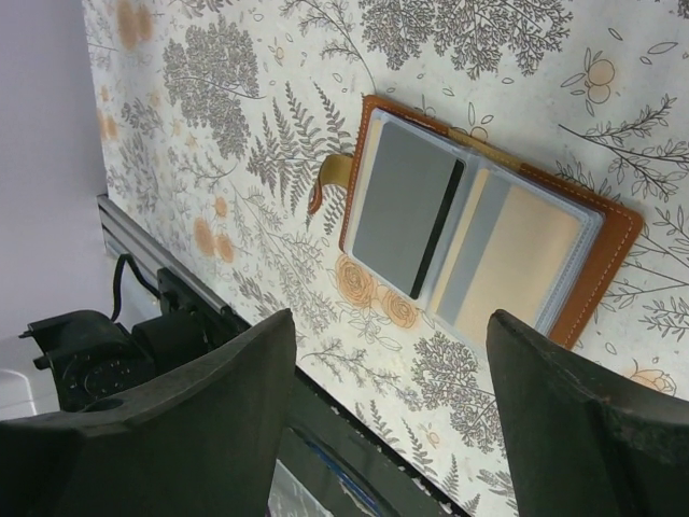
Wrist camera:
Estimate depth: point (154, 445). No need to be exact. Its depth is about 0.07 meters.
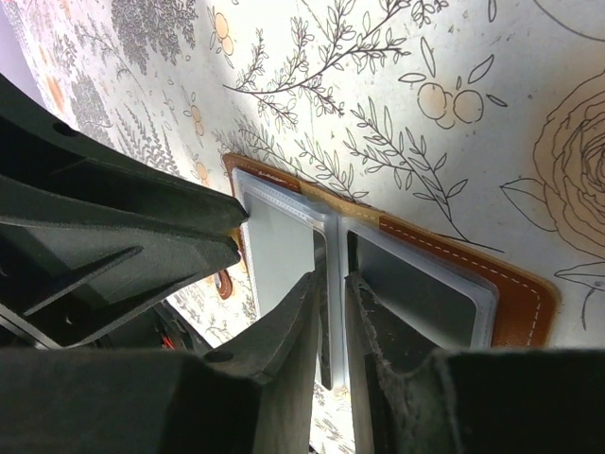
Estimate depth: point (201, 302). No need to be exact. Its depth is about 0.37 meters.
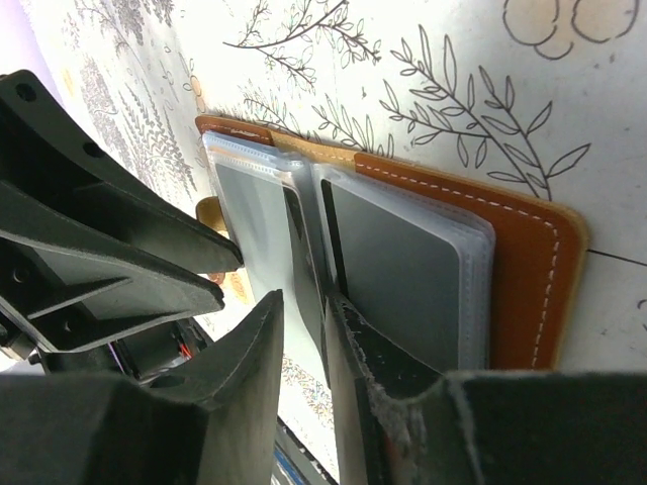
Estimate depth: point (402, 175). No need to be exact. Its depth is about 0.10 meters.
